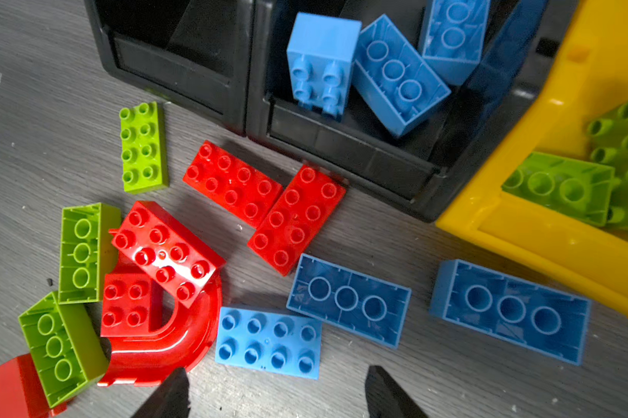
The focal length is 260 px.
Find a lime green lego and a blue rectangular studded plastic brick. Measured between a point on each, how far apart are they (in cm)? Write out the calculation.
Lime green lego: pixel (63, 343), depth ≈ 17.6 cm
Blue rectangular studded plastic brick: pixel (521, 312), depth ≈ 13.3 cm
Difference in the image plane ≈ 27.5 cm
Depth difference = 17.6 − 13.3 = 4.3 cm
Distance = √(difference in the image plane² + depth difference²) = √(27.5² + 4.3²) = 27.8 cm
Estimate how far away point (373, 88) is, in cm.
15.6
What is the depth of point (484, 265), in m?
0.159
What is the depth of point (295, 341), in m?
0.153
